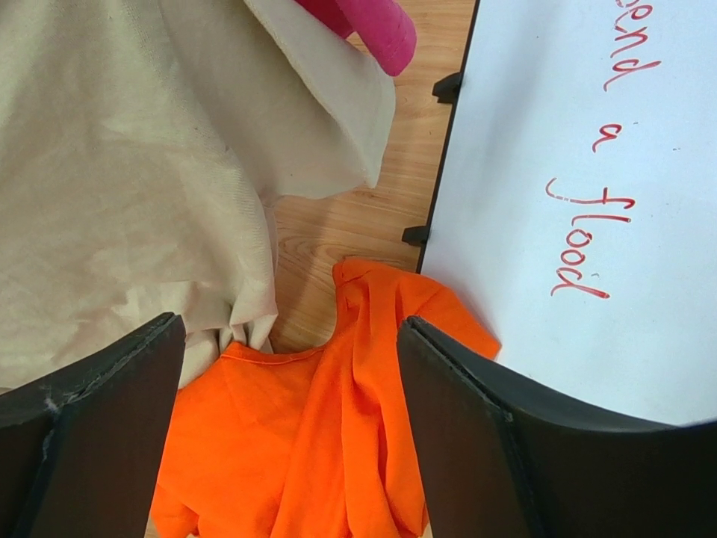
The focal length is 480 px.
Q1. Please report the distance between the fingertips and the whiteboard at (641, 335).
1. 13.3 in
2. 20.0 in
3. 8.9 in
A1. 3

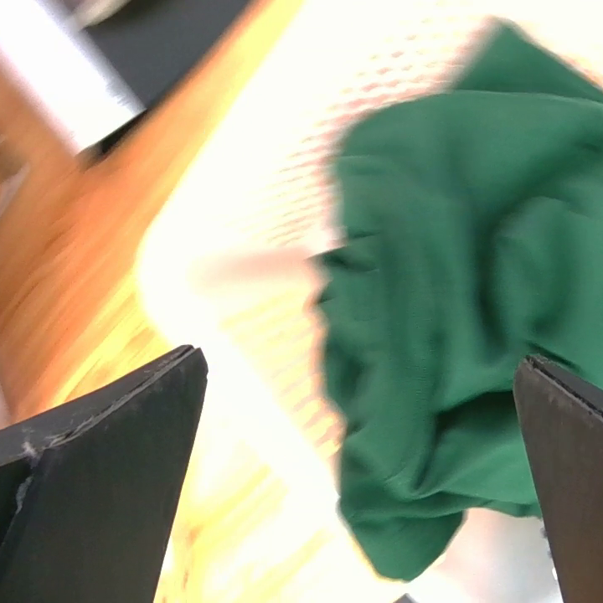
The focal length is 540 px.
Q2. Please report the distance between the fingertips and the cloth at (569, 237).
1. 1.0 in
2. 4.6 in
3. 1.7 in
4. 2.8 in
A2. 2

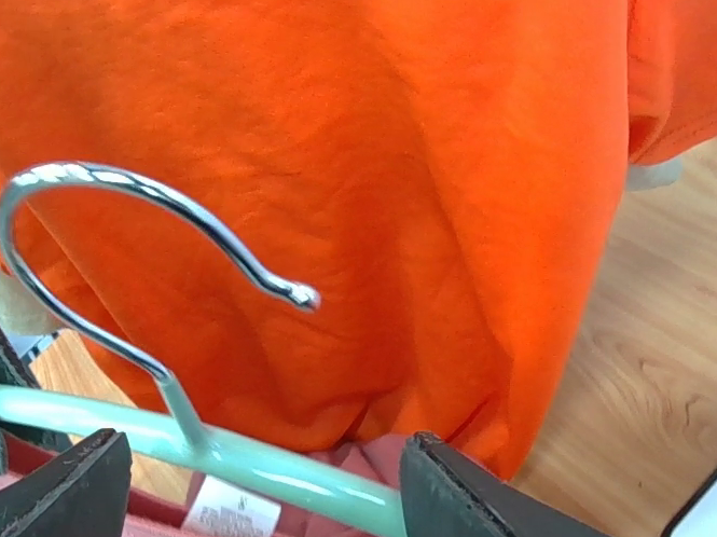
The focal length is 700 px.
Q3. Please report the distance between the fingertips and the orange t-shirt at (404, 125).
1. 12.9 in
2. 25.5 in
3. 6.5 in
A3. 3

